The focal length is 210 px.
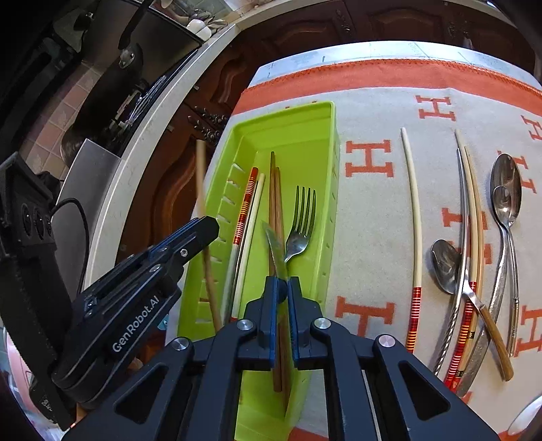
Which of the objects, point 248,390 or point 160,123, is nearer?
point 248,390

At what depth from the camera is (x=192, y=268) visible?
0.561ft

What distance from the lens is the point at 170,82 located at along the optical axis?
0.35 metres

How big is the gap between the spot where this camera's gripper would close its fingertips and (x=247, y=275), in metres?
0.07

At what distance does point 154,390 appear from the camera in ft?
0.15

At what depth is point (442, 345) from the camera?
10.0cm

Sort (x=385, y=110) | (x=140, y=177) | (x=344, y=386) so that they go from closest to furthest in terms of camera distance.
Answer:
(x=344, y=386) < (x=385, y=110) < (x=140, y=177)

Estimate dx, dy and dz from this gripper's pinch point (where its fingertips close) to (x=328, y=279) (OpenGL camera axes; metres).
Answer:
(0.036, -0.001, -0.028)

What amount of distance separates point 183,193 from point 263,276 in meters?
0.29

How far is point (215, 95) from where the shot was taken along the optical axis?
426 mm

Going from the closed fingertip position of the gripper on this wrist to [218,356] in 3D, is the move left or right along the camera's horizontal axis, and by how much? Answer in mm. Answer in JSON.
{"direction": "left", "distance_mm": 23}

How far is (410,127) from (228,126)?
0.27m

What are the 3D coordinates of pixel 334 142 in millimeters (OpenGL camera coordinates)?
(41, 69, -146)

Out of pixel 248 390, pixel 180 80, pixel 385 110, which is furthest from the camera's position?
pixel 180 80

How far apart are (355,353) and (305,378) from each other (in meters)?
0.09

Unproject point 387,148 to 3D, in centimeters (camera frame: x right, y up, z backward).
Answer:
(10.3, 8.1, -16.9)

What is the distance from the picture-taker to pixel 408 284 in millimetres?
130

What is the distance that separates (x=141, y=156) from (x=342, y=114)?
30.9cm

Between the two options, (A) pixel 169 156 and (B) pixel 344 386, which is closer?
(B) pixel 344 386

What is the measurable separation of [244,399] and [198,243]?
15.7 cm

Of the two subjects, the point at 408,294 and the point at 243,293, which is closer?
the point at 408,294

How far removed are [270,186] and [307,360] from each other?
17.1cm

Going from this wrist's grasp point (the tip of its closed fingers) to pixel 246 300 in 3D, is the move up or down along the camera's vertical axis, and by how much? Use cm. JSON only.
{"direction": "down", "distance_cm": 2.7}

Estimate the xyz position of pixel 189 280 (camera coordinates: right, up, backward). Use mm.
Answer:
(-80, -42, -168)

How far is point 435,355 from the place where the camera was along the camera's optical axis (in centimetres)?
10.1

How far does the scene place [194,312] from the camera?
0.17 meters

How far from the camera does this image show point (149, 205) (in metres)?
0.32
